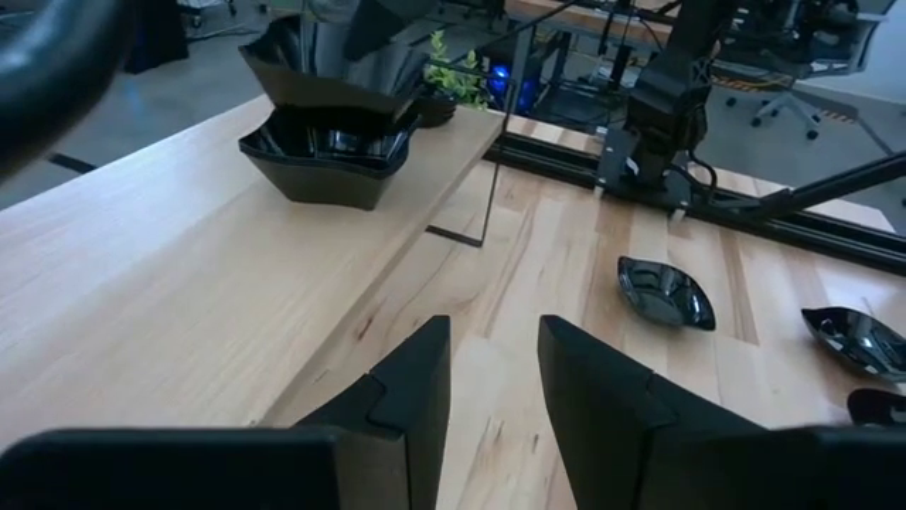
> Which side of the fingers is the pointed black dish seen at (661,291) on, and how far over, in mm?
right by 188 mm
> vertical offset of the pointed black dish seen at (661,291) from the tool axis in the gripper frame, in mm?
down by 125 mm
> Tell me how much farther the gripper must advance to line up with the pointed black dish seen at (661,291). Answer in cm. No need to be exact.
about 31 cm
